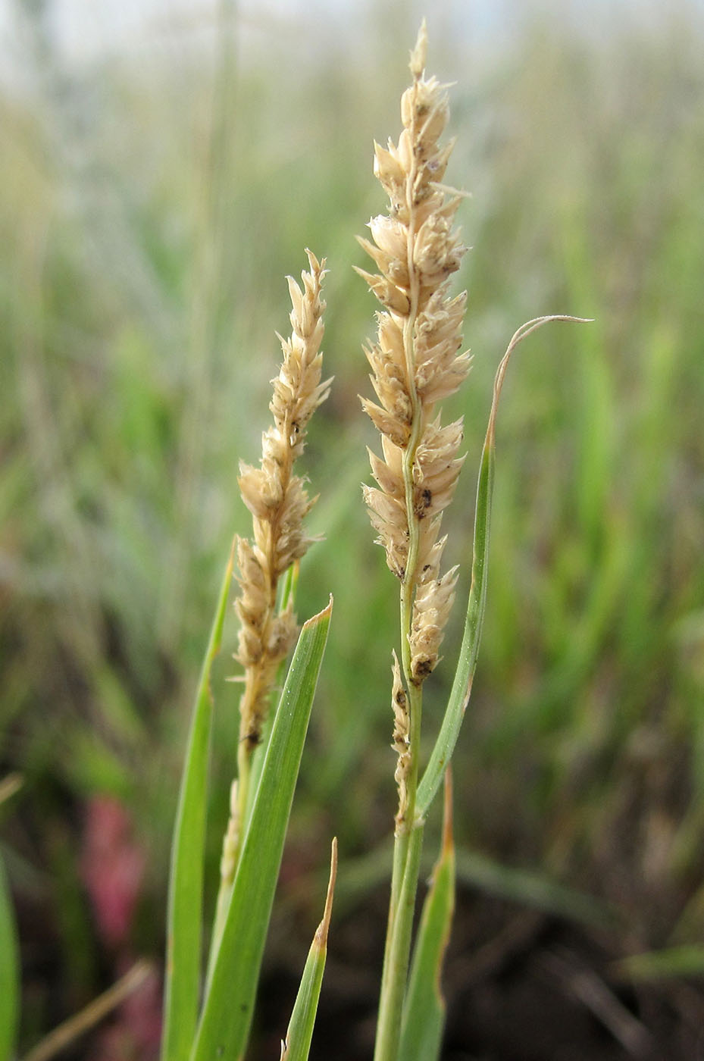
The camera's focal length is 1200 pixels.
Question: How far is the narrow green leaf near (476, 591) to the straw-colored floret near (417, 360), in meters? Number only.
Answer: 0.028

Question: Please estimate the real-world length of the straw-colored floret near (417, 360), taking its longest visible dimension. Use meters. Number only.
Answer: 0.067

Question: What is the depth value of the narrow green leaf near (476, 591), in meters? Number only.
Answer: 0.134

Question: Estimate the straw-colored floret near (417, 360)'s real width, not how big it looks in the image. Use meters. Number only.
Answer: 0.010

